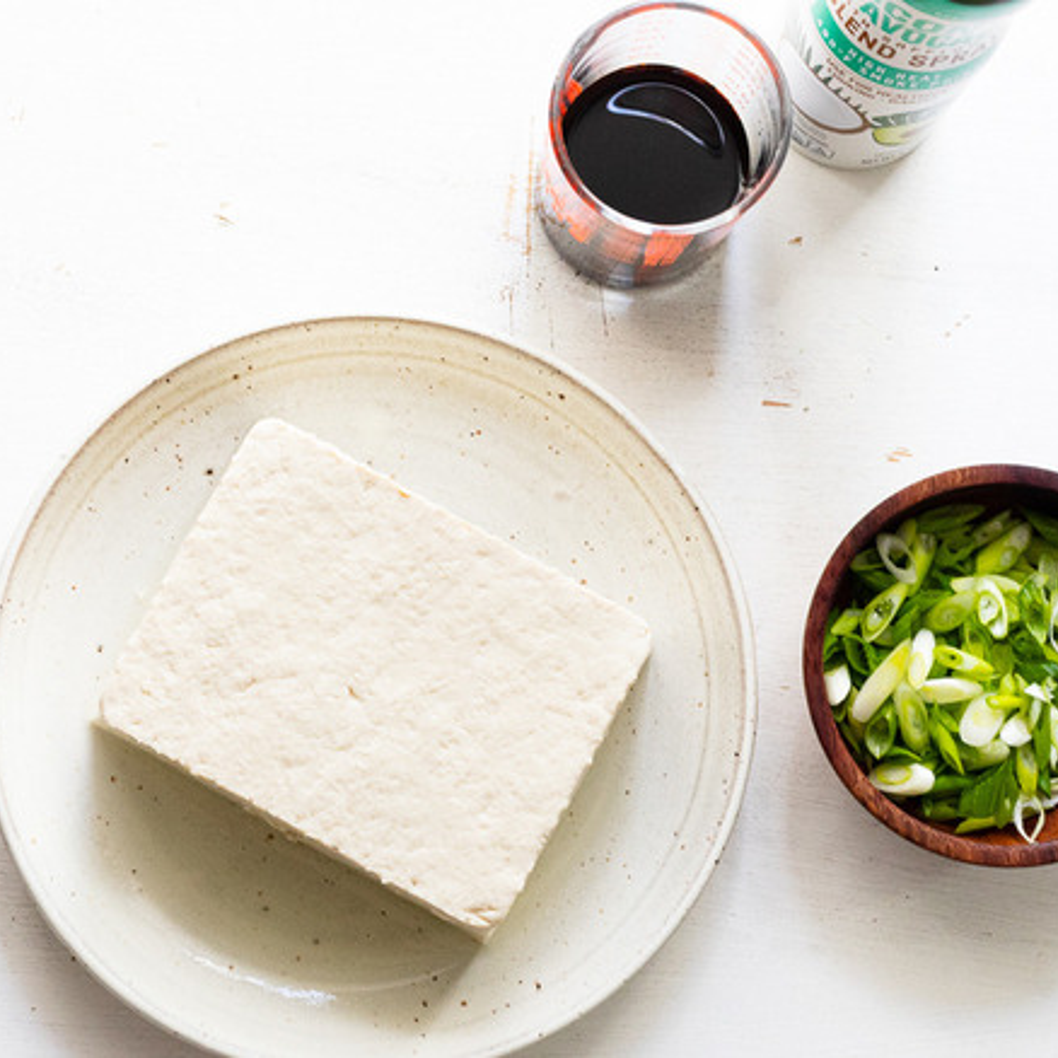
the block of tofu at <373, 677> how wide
~12.5 cm

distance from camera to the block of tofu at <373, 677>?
~46.4 cm

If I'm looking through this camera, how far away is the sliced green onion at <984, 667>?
~46.6 cm

